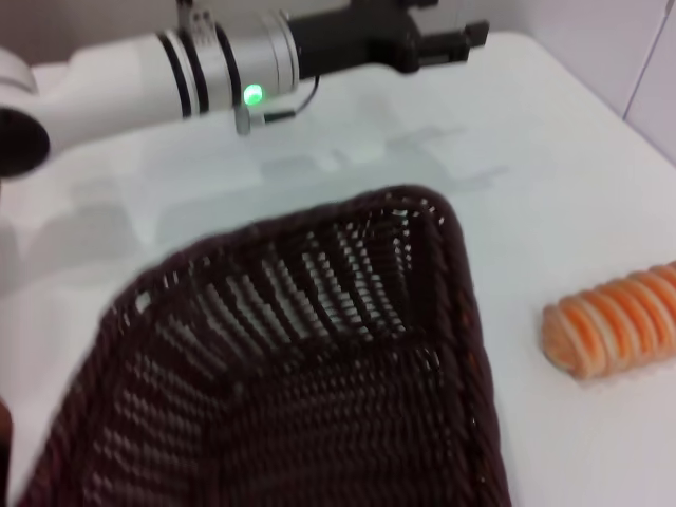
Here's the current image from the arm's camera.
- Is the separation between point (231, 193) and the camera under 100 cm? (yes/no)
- yes
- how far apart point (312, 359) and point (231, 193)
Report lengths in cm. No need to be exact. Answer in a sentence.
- The distance separating point (312, 359) and point (231, 193) is roughly 22 cm.
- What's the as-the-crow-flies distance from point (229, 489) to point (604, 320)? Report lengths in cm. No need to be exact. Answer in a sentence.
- The straight-line distance between point (229, 489) and point (604, 320) is 29 cm.
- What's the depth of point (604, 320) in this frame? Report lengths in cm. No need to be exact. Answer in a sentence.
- From the viewpoint of this photo, point (604, 320) is 46 cm away.
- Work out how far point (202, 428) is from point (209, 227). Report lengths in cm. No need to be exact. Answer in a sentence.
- The distance of point (202, 428) from point (209, 227) is about 21 cm.
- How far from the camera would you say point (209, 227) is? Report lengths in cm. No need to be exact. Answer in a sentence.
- The distance from the camera to point (209, 227) comes out to 61 cm.
